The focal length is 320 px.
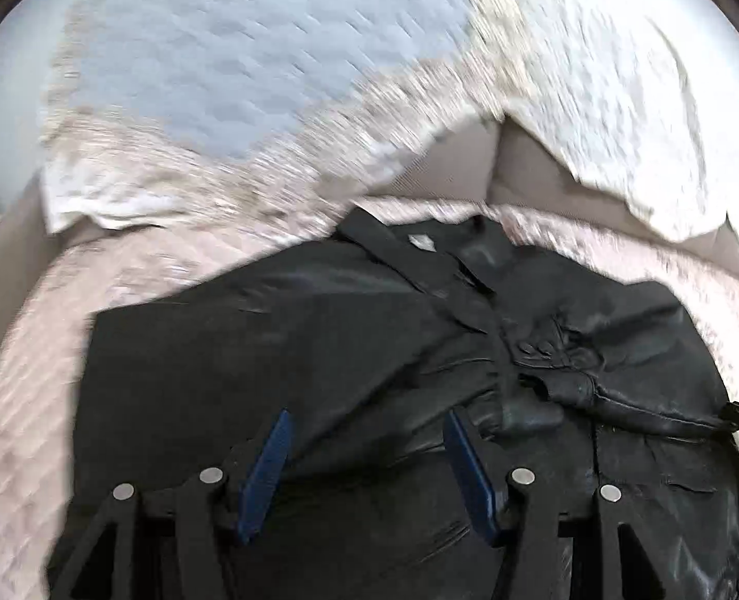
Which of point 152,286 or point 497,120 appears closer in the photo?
point 152,286

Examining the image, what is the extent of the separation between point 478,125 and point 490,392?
38.5 cm

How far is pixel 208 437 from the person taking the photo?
0.472ft

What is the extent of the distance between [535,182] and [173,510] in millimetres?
549

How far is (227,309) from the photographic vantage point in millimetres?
226

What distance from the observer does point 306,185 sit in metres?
0.374

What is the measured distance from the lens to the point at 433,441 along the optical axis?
164mm

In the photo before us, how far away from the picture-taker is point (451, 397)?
0.183 m

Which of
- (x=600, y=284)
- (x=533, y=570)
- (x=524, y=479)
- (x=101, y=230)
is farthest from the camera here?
(x=101, y=230)

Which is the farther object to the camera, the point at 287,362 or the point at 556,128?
the point at 556,128

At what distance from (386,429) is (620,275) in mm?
413

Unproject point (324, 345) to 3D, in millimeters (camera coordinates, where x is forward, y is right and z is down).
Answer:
(203, -29, 29)

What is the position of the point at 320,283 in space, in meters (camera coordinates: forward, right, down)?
(0.259, -0.040, -0.014)

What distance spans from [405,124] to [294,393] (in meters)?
0.341

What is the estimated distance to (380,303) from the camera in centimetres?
24.4

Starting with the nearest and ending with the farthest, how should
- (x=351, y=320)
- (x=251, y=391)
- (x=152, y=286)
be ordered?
(x=251, y=391), (x=351, y=320), (x=152, y=286)

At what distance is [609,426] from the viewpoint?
0.568 ft

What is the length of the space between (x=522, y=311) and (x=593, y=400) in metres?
0.103

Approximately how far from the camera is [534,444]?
0.165 metres

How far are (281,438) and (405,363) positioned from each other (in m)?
0.114

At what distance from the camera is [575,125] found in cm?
36.7

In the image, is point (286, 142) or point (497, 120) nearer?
point (286, 142)

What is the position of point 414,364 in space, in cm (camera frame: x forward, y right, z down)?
(20.0, 2.9, 4.1)
